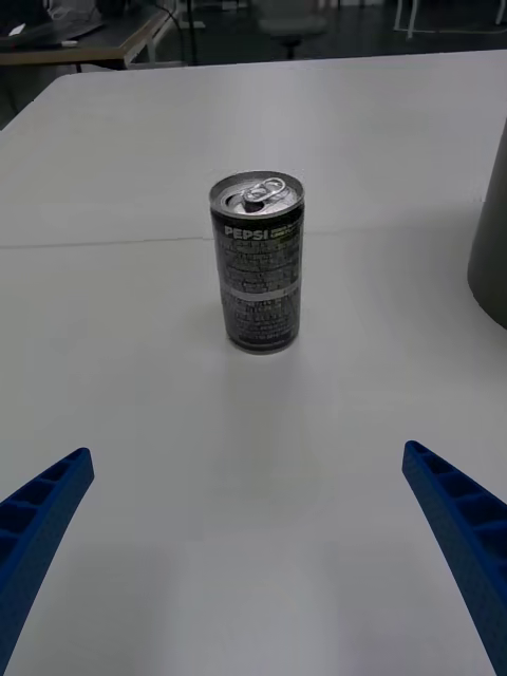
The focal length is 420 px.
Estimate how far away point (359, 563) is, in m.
0.190
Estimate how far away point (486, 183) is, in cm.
44.1
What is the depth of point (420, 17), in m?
4.033
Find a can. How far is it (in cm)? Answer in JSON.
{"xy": [257, 263], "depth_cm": 23.1}
